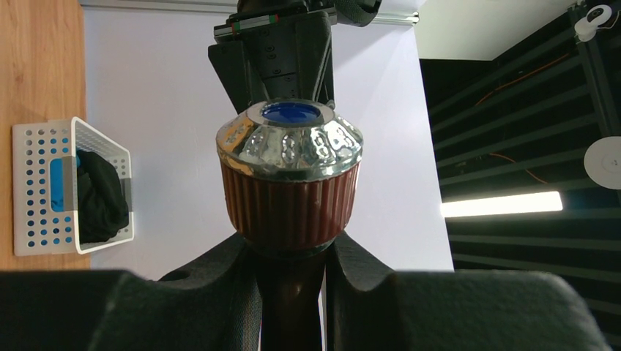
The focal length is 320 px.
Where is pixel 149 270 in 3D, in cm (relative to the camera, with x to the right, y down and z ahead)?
(-36.5, 22.2, 71.8)

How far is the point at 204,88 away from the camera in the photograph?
0.82m

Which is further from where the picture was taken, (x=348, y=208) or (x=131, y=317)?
(x=348, y=208)

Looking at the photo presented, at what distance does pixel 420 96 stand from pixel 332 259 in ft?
3.27

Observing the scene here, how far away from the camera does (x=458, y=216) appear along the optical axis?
2.35 m

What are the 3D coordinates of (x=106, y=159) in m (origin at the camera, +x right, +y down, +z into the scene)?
(-0.465, -0.032, 0.721)

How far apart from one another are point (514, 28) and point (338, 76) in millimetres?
1328

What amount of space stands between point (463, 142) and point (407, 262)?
1769 millimetres

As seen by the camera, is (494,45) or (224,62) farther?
(494,45)

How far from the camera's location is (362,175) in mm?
896

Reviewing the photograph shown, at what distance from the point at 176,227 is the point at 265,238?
2.449 feet

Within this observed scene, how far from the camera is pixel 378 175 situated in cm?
90.8

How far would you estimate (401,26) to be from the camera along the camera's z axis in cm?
101.2

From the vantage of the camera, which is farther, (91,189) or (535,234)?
(535,234)

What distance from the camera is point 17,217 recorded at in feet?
1.45

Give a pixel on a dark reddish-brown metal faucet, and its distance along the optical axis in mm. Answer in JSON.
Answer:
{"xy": [289, 208], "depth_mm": 76}

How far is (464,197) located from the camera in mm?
2425

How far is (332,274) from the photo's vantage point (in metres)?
0.07
